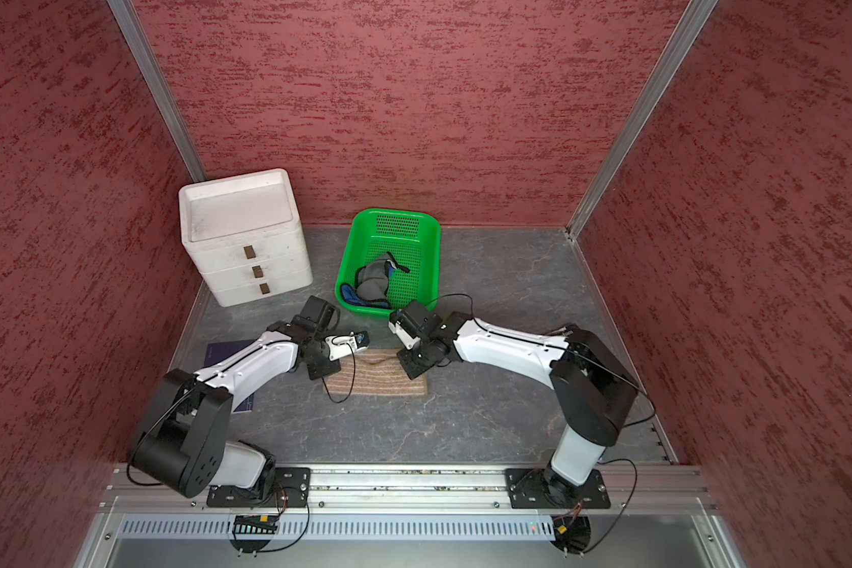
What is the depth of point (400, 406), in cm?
86.6
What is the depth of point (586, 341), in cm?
49.7
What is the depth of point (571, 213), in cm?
123.0
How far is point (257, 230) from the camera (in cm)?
88.3
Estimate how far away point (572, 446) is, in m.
0.576
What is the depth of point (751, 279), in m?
0.672
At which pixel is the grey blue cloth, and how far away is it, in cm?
(372, 280), 100.7 cm
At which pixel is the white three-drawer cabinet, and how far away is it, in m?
(244, 232), 0.880 m
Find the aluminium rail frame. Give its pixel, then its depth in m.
(658, 516), 0.770 m
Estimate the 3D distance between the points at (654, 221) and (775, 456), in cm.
51.8
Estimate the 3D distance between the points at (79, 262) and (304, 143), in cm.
58.7
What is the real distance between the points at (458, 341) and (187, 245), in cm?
65.1
